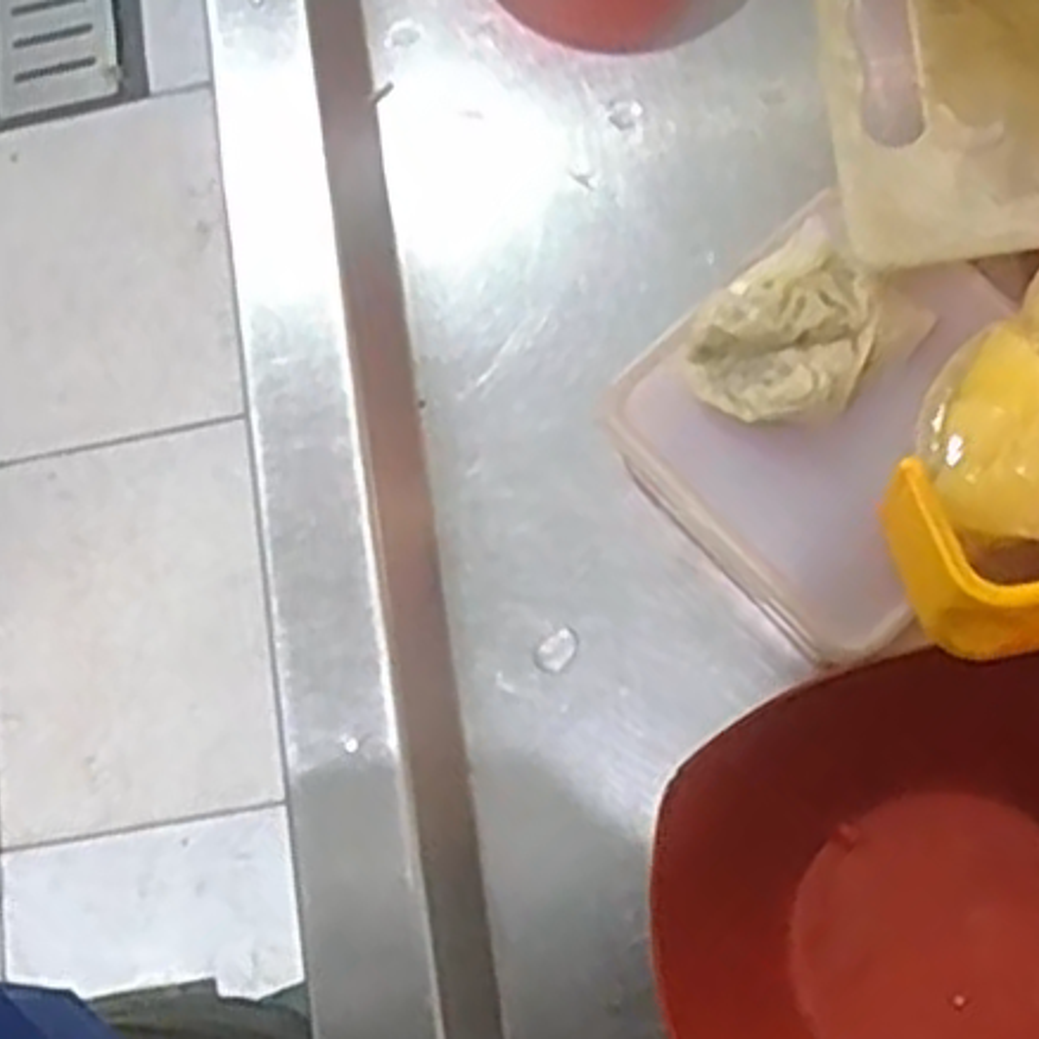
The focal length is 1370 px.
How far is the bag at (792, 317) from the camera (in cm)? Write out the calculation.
Opposite edges: (712, 408), (870, 272)
True span ≈ 6.3 cm
Span in pixels = sqrt((870 - 712)^2 + (408 - 272)^2) = 208 px
Depth = focal length * true span / span in pixels = 1370 * 6.3 / 208 = 41.5 cm
